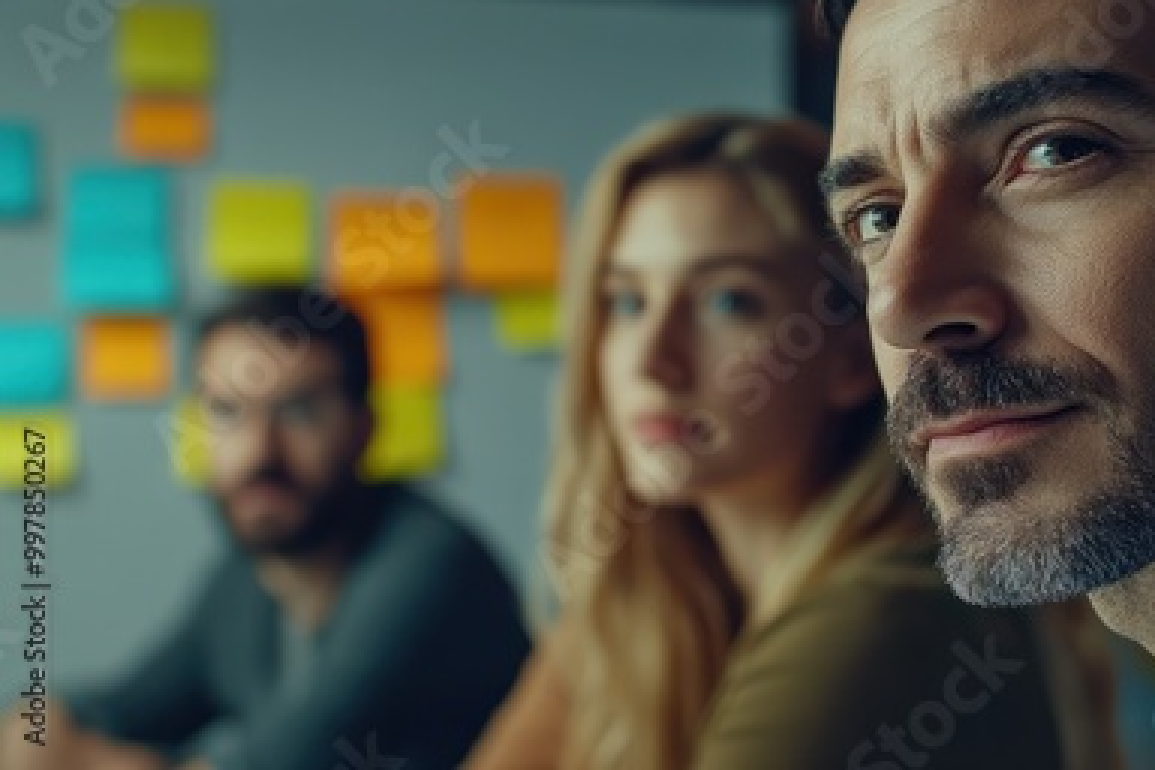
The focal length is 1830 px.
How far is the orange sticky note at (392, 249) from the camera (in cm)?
135.1
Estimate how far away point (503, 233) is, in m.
1.368
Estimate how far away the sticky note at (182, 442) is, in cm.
132.0
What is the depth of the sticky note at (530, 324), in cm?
137.1
